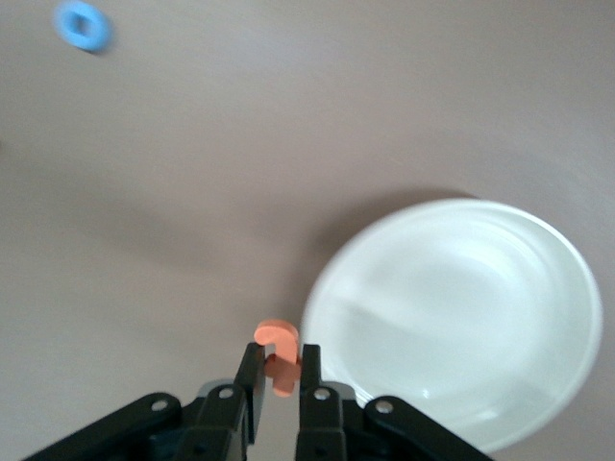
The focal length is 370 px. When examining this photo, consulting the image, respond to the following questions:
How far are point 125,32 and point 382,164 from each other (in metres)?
0.179

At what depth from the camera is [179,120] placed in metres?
0.238

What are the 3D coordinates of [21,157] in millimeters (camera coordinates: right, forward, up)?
(-193, 246, 50)

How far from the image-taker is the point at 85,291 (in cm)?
27.2

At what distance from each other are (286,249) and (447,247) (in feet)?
0.360

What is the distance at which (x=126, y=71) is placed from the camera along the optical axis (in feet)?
0.756

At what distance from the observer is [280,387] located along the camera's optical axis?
0.494 feet

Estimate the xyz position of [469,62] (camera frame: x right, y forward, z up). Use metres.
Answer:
(0.098, 0.226, 0.104)

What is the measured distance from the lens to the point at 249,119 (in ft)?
0.780

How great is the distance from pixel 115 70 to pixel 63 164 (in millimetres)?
73

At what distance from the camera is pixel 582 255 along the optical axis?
25.9cm

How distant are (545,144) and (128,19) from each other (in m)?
0.272

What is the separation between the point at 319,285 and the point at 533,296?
0.154 metres

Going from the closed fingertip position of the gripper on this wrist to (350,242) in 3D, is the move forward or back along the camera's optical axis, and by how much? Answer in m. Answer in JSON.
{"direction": "forward", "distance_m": 0.095}

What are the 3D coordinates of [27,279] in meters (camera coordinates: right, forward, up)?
(-0.207, 0.270, -0.034)

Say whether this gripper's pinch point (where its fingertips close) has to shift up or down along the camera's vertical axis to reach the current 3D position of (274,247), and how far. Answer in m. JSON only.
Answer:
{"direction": "up", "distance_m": 0.049}

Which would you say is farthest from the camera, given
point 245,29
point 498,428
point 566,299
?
point 498,428

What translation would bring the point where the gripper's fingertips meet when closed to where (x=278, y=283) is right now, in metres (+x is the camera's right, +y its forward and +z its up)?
(-0.012, 0.104, 0.022)

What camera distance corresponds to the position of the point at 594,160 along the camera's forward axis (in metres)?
0.241

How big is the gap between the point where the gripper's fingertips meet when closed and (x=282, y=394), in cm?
1.3

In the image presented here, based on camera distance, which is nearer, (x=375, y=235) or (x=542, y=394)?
(x=375, y=235)

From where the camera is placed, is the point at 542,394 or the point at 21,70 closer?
the point at 21,70

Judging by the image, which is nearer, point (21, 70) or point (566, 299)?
point (21, 70)

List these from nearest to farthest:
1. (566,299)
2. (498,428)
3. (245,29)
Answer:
(245,29) → (566,299) → (498,428)

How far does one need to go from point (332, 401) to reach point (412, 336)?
6.86 inches

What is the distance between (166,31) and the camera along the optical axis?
224 millimetres

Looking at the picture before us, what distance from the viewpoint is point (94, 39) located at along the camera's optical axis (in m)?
0.219
